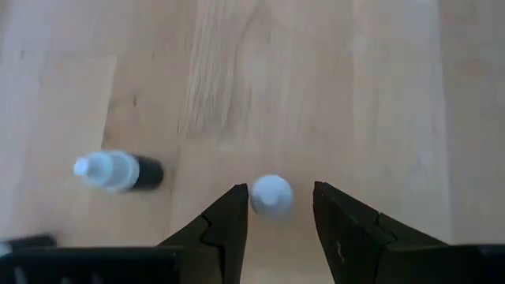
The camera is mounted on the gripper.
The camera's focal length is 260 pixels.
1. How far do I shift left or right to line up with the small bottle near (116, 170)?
Relative to the jaws, the side-to-side position of the small bottle near (116, 170) is 6.8 centimeters left.
